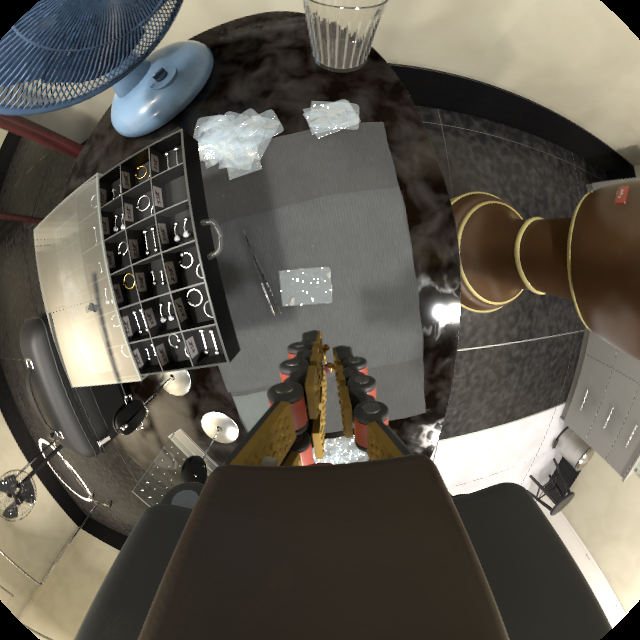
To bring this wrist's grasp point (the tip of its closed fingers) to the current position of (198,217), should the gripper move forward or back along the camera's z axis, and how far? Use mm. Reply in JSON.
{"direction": "forward", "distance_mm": 28}

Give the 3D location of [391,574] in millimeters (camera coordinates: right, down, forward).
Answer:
(6, 22, 14)

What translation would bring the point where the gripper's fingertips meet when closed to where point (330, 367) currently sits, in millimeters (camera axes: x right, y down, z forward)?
(1, 1, 13)

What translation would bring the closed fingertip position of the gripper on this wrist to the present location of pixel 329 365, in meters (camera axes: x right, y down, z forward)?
(0.001, 0.000, 0.013)

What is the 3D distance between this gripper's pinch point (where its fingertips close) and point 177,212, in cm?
19.7

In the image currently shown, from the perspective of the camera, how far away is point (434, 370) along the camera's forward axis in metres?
0.380

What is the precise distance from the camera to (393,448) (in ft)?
0.253

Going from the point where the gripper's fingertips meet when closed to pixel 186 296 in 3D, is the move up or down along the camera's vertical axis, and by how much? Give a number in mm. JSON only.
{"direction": "up", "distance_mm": 55}

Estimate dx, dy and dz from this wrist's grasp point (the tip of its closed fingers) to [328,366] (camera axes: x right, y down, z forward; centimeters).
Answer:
(0.0, 0.0, 1.3)

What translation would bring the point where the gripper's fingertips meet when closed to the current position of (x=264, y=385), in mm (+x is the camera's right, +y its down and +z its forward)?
(-93, 71, 222)

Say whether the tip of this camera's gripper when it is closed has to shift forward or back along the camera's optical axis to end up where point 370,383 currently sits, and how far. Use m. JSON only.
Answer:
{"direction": "back", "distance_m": 0.044}

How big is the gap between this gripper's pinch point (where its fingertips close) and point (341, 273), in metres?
0.203

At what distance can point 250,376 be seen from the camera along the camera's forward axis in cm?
38.5

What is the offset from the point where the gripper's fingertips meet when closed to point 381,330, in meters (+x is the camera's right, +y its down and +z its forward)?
(0.083, -0.017, 0.197)

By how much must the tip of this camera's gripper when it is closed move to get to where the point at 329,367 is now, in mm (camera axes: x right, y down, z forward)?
(1, 1, 12)

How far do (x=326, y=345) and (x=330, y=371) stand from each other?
19 mm

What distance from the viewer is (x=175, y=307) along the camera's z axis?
0.205m

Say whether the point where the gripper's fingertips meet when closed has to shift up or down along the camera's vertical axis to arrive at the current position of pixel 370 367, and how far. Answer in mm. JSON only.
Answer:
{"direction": "down", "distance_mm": 39}
